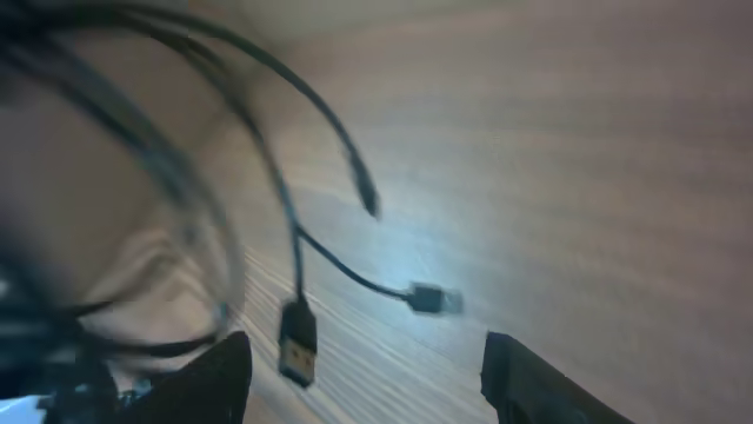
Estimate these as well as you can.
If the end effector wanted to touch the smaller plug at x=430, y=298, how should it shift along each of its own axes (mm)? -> The TCP reaches the smaller plug at x=430, y=298 after a tool-frame translation of 59 mm right, 181 mm down and 258 mm forward.
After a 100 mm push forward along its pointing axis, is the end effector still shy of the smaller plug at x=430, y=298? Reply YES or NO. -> YES
